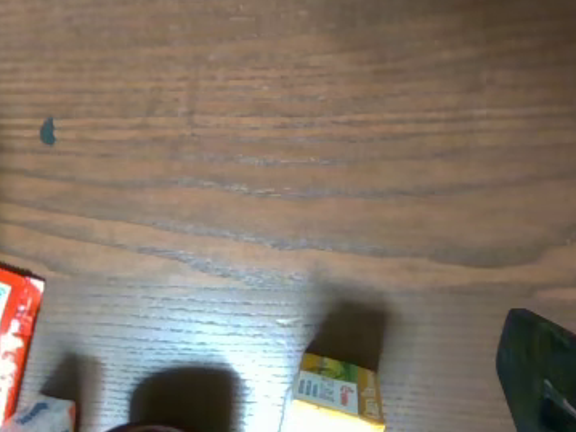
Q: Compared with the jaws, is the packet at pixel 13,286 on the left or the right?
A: left
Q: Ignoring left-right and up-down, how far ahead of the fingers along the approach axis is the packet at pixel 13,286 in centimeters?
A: 17.4 centimeters
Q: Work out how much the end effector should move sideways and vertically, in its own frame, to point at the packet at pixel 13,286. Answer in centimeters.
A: 12.4 centimeters to the left and 11.4 centimeters down
